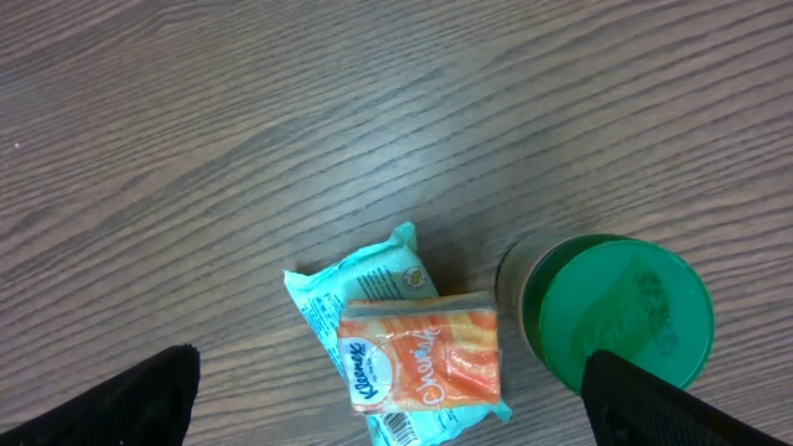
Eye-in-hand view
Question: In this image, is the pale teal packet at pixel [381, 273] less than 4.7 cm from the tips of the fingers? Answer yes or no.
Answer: No.

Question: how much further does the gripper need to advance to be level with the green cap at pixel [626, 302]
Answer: 5.5 cm.

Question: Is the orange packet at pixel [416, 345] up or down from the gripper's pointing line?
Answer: Down.

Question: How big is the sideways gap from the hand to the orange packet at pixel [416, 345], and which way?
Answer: 1.1 cm right.

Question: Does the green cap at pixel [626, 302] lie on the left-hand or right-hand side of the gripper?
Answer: Right.

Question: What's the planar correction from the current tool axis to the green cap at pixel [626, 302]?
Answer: 8.9 cm right, 2.1 cm down.

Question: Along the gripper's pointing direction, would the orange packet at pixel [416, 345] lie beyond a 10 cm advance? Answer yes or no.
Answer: No.

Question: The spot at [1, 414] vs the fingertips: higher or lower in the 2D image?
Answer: Lower.

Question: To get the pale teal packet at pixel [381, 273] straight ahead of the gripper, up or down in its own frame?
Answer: Down.

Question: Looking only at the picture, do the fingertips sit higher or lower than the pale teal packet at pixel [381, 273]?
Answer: Lower.

